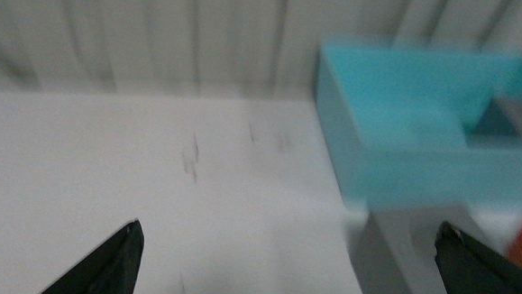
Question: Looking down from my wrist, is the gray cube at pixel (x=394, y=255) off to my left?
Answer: No.

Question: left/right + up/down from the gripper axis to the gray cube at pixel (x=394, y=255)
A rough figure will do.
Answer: Shift 4 in to the right and 6 in down.

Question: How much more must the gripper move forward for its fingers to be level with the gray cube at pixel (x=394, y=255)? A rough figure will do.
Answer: Roughly 5 in ahead of the tips.

